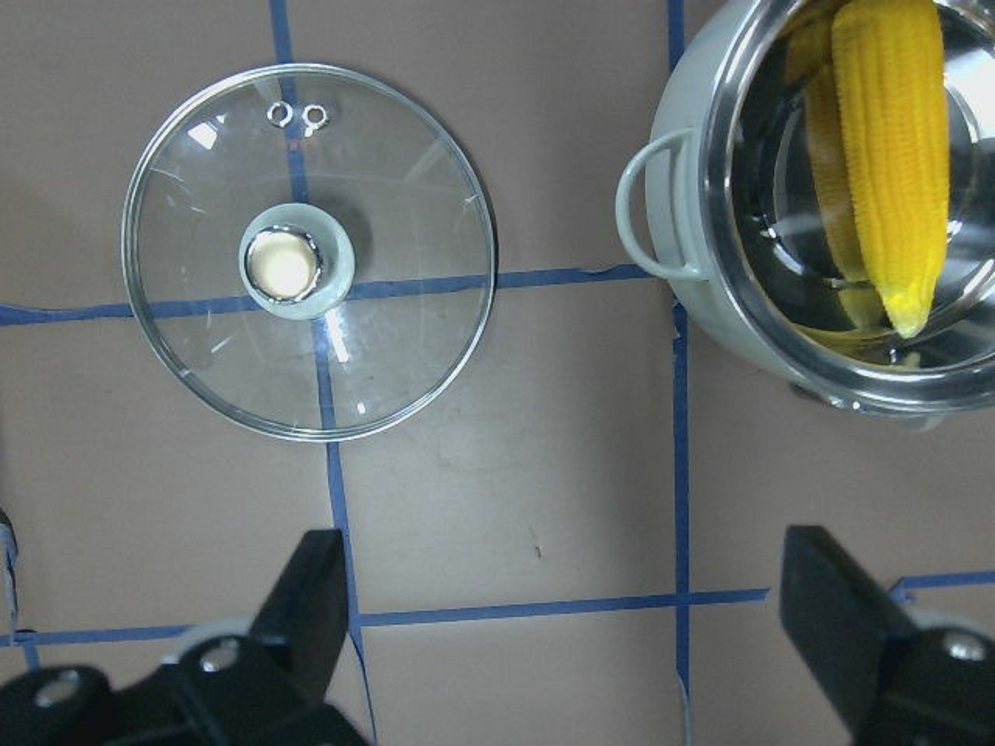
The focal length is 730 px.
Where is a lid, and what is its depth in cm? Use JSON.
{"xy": [308, 244], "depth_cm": 40.7}
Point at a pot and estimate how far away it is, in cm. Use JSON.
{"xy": [712, 163], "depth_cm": 33.2}
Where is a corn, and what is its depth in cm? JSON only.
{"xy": [886, 39], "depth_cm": 35.6}
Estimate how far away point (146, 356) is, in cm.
48.1
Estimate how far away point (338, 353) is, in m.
0.480
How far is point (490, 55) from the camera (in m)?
0.443
